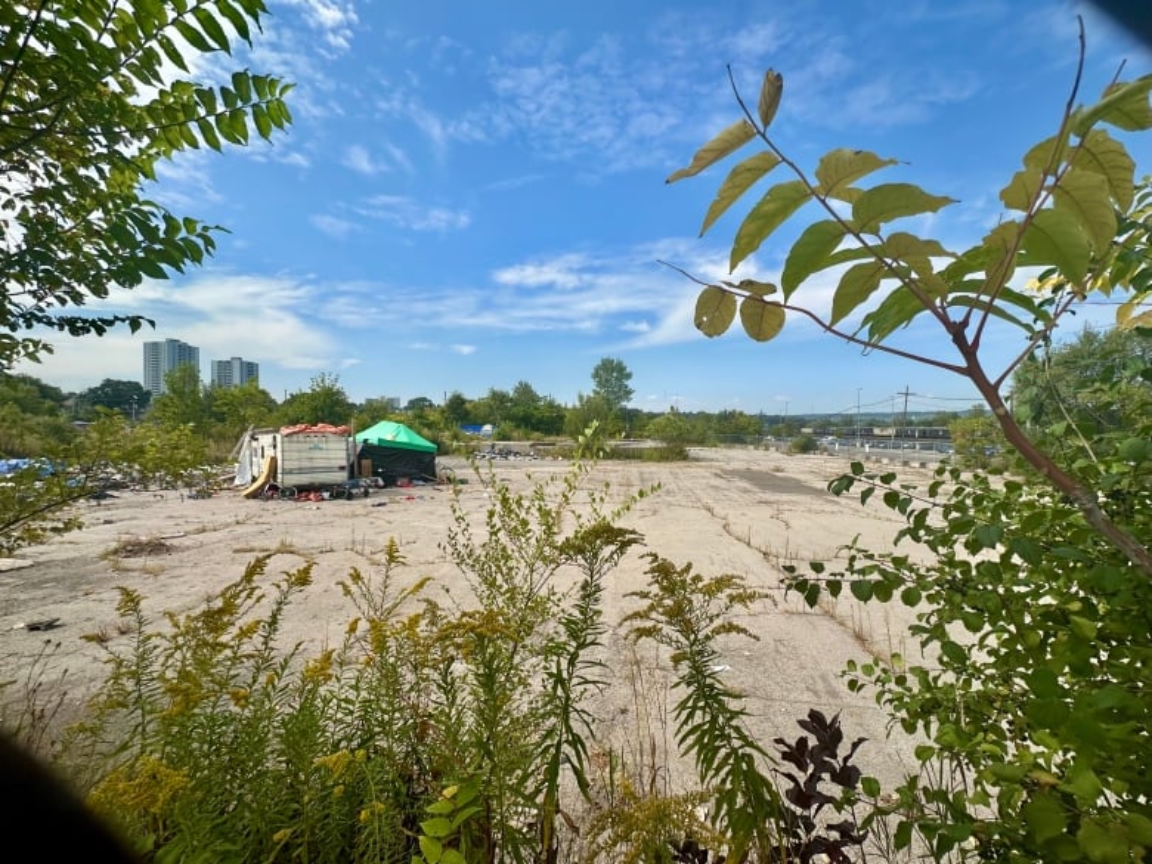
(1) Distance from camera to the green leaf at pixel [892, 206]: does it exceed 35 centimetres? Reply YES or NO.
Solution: YES.
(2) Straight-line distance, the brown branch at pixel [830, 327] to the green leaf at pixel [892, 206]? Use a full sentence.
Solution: Measured in 3D, the distance from the brown branch at pixel [830, 327] to the green leaf at pixel [892, 206] is 17 centimetres.
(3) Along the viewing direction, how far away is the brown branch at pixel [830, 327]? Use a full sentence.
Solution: The scene depth at the brown branch at pixel [830, 327] is 78 centimetres.
